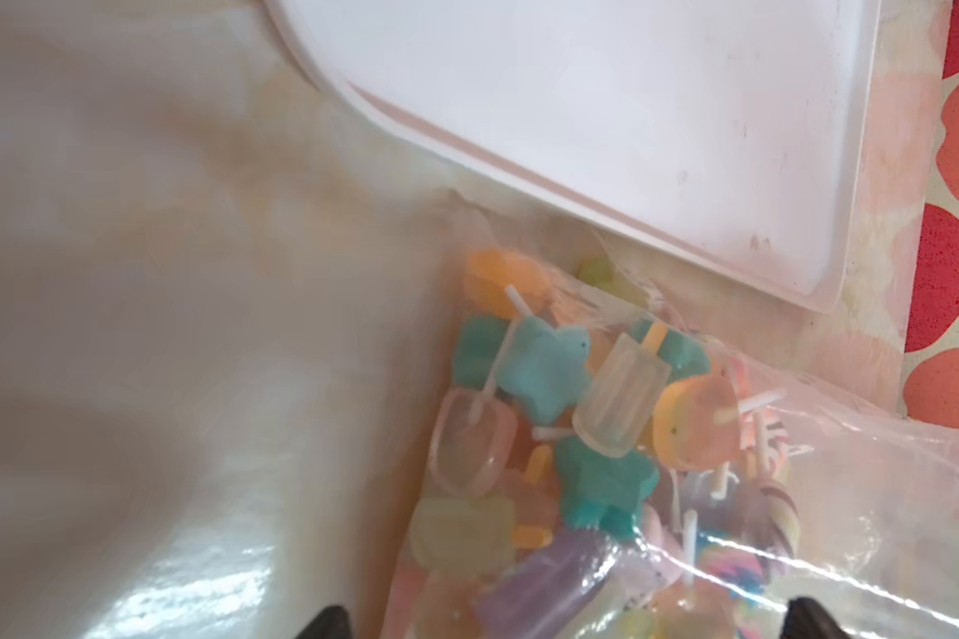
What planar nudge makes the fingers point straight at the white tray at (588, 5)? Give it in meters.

0.009 right / 0.090 up

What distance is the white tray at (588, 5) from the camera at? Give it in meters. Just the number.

0.172

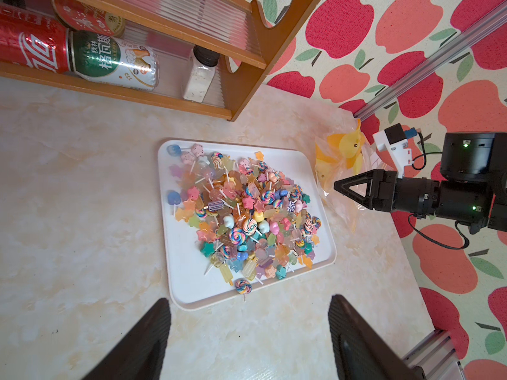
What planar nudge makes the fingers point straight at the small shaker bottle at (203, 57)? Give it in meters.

0.070 left / 0.107 up

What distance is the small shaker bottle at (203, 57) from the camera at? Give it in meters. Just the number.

0.346

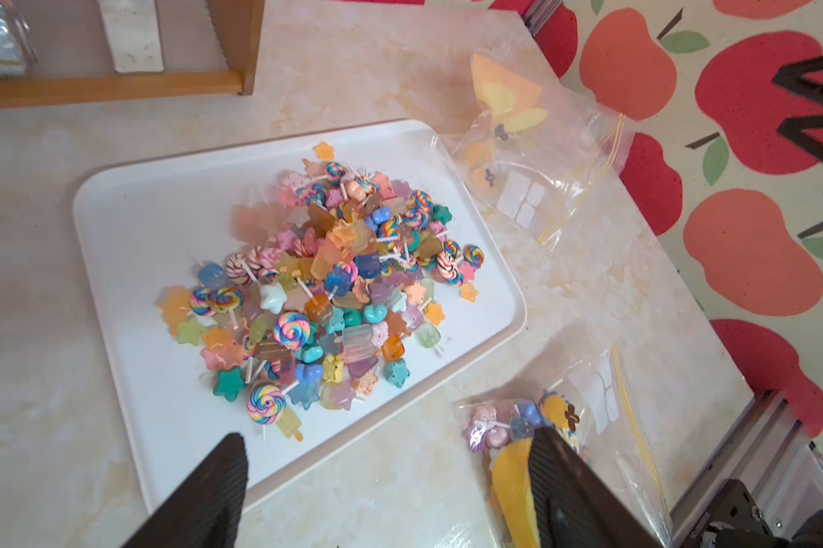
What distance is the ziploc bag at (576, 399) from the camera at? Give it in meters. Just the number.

0.366

